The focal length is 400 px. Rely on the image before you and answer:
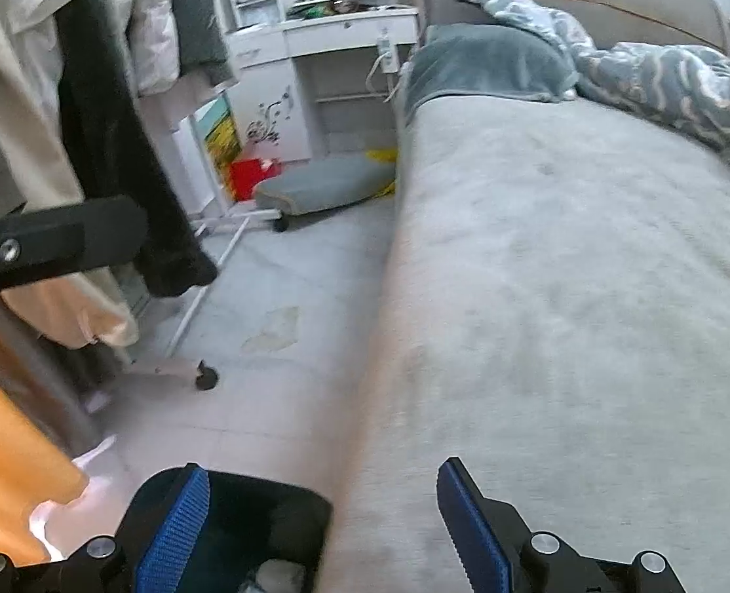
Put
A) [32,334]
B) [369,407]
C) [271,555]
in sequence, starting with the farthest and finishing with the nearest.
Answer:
1. [32,334]
2. [271,555]
3. [369,407]

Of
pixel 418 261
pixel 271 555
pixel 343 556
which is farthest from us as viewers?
pixel 271 555

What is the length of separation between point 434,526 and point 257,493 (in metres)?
0.23

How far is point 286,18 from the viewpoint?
1408 mm

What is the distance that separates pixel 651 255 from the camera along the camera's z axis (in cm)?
26.6

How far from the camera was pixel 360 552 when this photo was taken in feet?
0.48

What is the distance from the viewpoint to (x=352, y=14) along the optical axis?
121.5 centimetres

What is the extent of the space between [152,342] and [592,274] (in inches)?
37.09

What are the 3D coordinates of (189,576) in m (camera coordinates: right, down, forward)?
(-0.207, 0.333, 0.364)

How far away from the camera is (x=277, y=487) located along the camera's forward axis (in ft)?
1.02

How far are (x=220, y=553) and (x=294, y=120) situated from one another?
150.8 centimetres

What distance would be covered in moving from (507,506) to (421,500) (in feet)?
0.26

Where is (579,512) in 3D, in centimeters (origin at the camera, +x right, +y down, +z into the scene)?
(9.0, 8.2, 12.9)

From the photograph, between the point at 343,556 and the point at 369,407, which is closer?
the point at 343,556

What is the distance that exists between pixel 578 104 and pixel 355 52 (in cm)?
105.9

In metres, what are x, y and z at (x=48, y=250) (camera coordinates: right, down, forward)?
(-0.073, -0.014, 0.073)

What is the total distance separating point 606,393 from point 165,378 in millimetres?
873

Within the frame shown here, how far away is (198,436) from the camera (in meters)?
0.69

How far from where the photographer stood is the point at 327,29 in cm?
125.1

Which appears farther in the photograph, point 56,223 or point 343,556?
point 343,556

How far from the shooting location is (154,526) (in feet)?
0.23

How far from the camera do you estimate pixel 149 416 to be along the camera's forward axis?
0.73 metres

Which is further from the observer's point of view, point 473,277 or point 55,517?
point 55,517
